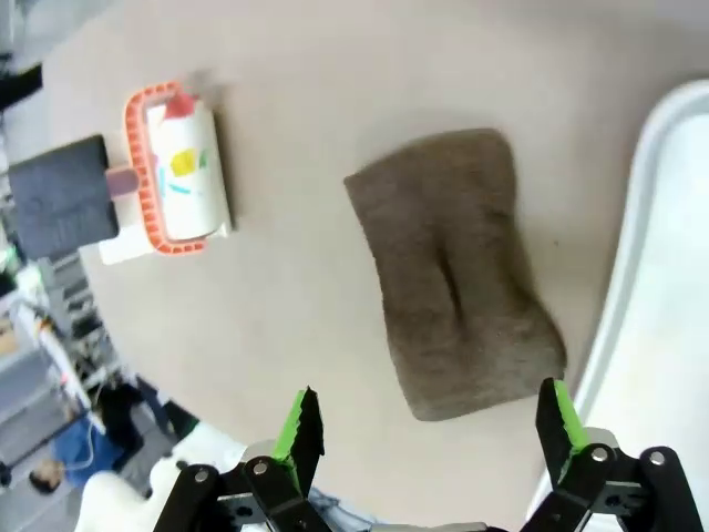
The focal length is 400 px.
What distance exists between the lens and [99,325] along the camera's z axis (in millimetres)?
1844

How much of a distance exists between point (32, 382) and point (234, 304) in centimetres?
522.9

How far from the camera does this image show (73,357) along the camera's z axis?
71.21 inches

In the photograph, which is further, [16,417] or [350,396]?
[16,417]

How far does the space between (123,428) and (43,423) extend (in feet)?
7.18

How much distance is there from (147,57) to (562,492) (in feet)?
1.39

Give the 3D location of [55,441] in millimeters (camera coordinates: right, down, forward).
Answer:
(-1683, 940, 1760)

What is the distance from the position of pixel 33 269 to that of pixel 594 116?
2059 millimetres

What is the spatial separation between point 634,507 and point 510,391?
17.0 centimetres

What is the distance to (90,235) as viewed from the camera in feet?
0.88

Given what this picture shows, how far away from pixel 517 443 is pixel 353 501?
0.838 feet

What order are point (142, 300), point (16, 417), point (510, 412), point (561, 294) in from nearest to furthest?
point (561, 294), point (510, 412), point (142, 300), point (16, 417)

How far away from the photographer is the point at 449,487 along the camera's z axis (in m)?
0.33

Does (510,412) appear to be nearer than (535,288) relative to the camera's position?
No

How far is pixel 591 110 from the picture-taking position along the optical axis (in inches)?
6.26

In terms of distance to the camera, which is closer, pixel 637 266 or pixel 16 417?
pixel 637 266

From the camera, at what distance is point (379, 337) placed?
0.30m

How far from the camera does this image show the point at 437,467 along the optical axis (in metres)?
0.33

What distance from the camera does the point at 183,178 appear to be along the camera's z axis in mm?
273

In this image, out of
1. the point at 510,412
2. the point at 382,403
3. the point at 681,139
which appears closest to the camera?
the point at 681,139

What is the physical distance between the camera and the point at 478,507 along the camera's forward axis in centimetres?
32.3

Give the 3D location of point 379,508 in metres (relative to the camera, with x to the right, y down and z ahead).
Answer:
(0.036, 0.264, 0.414)

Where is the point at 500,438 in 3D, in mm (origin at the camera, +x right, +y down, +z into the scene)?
(115, 121, 276)
